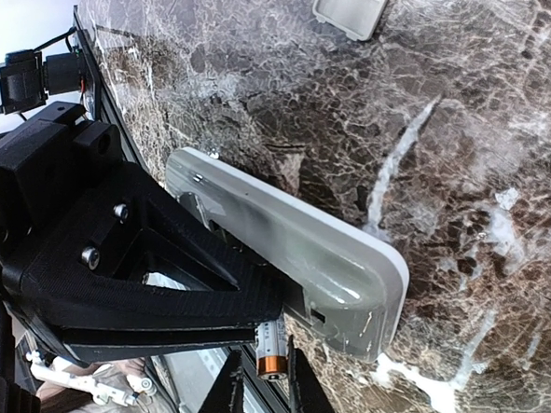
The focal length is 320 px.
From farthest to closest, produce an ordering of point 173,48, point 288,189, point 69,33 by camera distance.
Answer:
point 69,33 > point 173,48 > point 288,189

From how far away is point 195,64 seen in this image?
0.518ft

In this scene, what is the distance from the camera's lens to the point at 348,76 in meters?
0.09

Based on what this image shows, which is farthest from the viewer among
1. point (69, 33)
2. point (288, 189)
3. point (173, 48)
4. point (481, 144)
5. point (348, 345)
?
point (69, 33)

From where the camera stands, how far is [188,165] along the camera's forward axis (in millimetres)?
142

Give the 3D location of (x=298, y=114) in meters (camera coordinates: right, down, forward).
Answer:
(0.009, -0.033, 0.112)

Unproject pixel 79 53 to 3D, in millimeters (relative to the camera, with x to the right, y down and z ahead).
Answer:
(-287, -224, 370)

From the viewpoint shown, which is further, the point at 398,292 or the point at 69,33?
the point at 69,33

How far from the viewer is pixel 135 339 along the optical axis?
0.311 ft

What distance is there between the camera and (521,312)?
0.07 m

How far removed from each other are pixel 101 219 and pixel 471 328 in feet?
0.40

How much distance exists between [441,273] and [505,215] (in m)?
0.03

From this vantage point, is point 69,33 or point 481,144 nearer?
point 481,144

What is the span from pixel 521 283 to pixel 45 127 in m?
0.15

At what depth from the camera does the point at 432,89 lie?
73 mm

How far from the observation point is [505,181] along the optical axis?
2.53 inches

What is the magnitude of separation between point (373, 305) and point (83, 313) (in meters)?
0.08

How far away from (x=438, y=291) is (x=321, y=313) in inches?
1.50

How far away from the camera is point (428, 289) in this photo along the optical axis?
0.294 ft

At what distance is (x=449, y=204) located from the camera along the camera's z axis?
0.08 metres

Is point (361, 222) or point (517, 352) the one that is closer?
point (517, 352)

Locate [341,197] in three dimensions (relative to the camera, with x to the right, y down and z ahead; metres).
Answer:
(0.023, -0.003, 0.108)

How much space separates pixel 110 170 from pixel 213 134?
0.06 meters
